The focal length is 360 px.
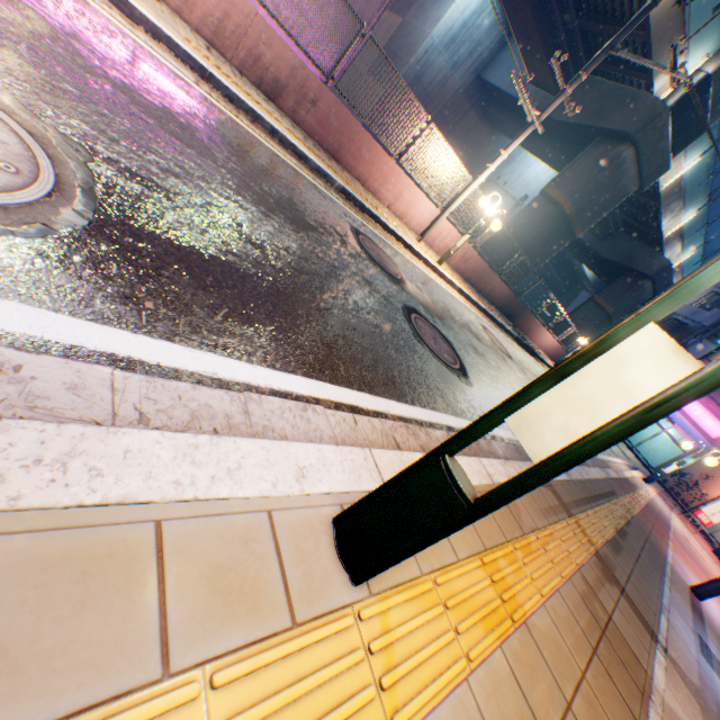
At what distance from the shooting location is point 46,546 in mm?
745

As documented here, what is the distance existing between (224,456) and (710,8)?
2006 centimetres

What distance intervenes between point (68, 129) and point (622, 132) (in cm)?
1857

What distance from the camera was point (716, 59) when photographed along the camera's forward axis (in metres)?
13.2

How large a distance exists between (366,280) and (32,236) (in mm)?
3584

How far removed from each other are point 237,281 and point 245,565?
1.84 metres

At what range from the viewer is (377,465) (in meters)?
1.78

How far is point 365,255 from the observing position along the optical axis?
5.62 meters

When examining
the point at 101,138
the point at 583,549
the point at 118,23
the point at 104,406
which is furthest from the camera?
the point at 118,23

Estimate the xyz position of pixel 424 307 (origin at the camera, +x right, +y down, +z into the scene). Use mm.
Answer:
(1137, -920, 6328)

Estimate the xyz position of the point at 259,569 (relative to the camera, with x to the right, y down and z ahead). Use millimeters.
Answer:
(-287, 599, 1027)

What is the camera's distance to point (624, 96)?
14336 millimetres

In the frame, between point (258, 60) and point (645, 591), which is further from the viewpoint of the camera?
point (258, 60)

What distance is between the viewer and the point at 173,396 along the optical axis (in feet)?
4.74

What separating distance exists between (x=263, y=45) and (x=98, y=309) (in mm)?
7823

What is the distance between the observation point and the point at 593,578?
2912mm

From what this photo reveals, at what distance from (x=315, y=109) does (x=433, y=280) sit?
15.7ft

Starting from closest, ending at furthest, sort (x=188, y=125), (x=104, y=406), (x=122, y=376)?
(x=104, y=406)
(x=122, y=376)
(x=188, y=125)

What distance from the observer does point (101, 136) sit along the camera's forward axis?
2.36 m

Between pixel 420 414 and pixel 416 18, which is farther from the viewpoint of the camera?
pixel 416 18

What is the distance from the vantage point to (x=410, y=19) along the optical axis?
18547 mm

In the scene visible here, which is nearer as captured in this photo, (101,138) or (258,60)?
(101,138)

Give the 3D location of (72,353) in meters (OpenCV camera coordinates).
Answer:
(-1.02, -0.02, 1.28)
